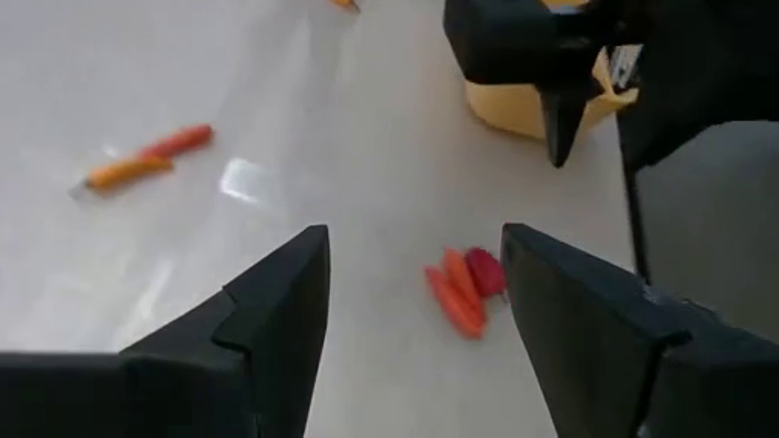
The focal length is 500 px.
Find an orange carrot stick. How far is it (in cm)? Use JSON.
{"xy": [460, 314], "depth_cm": 34.0}
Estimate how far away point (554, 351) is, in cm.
8.1
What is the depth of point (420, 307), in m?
0.348
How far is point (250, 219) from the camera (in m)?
0.348
